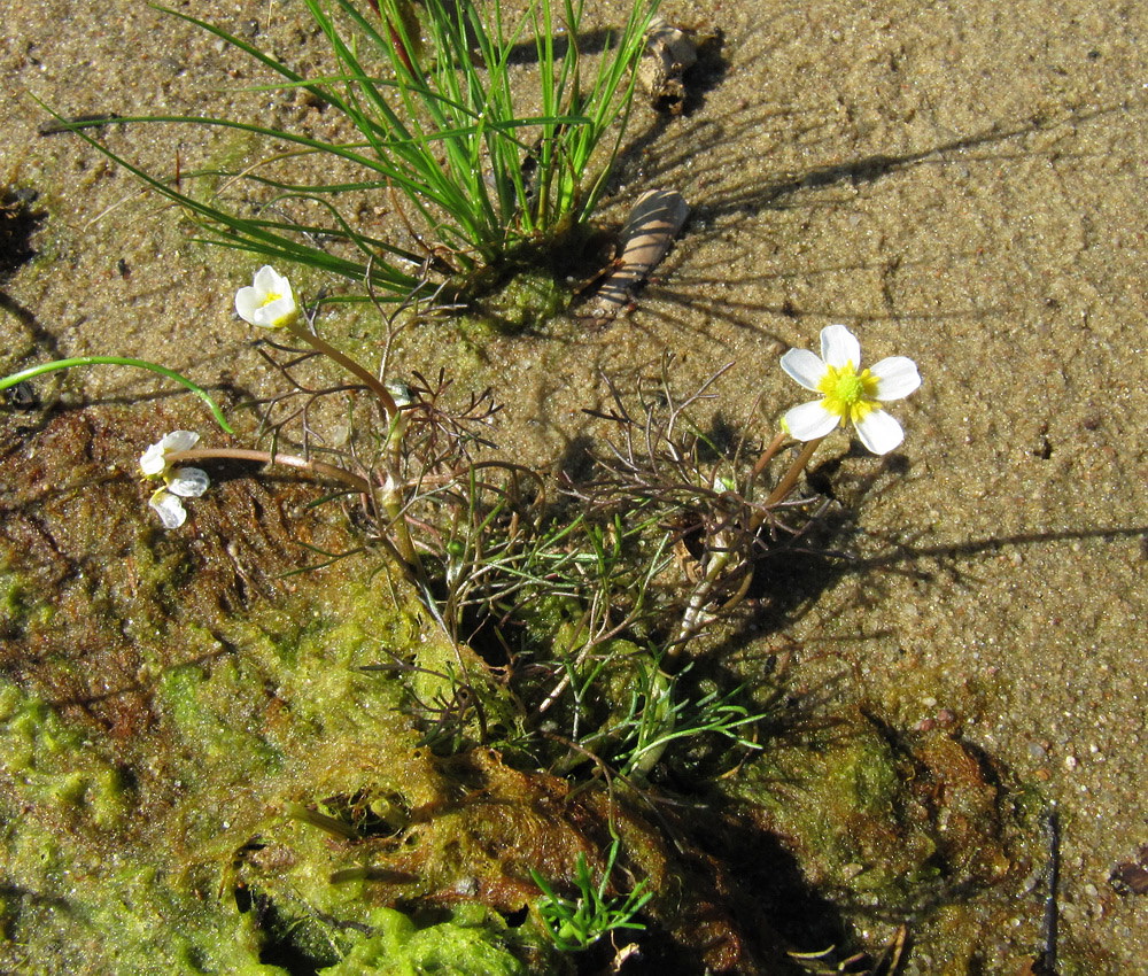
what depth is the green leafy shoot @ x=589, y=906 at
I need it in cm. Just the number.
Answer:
11.8
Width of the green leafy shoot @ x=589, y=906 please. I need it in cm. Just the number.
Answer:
1.1
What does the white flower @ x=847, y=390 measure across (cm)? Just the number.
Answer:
1.5
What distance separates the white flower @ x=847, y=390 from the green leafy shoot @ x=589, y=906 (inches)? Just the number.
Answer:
2.5
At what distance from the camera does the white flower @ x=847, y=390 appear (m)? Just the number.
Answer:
0.124
